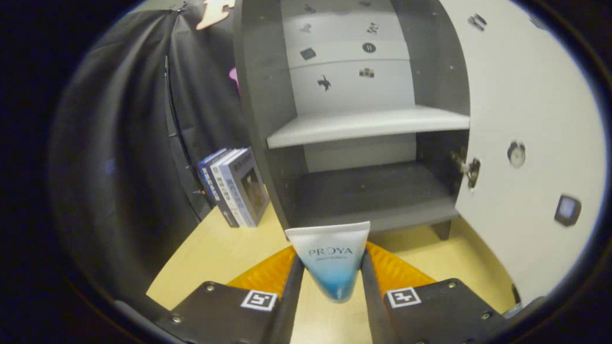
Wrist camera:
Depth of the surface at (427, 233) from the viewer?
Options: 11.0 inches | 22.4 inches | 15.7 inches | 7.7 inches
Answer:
15.7 inches
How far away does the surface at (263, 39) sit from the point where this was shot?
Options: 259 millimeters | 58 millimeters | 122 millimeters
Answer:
259 millimeters
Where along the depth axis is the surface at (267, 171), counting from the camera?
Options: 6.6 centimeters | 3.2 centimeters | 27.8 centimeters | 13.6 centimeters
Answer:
27.8 centimeters
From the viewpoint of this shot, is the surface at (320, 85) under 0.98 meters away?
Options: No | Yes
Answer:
Yes
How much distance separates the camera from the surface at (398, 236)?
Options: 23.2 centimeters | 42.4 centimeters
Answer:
42.4 centimeters
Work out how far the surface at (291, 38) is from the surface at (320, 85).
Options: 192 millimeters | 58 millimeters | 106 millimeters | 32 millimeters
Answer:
192 millimeters
